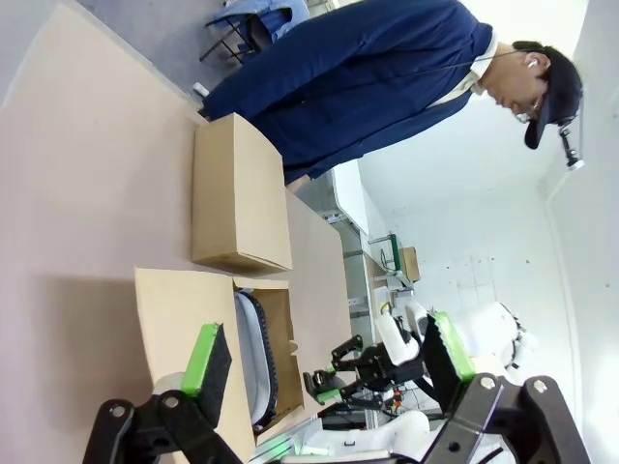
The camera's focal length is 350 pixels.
Prompt: In this picture, how far from the camera is the open box at <174, 309> (inches)? A rough figure will do. Reply in plain English.
Response: Roughly 13 inches from the viewpoint.

Prompt: In this picture, how far from the camera is the closed box at <238, 192> (inches)? A rough figure will do. Reply in plain English.
Response: Looks like 20 inches.

Prompt: farther from camera: the spot at pixel <481, 149> or the pencil case at <253, 359>? Reply in plain English.
Response: The spot at pixel <481, 149> sits farther back.

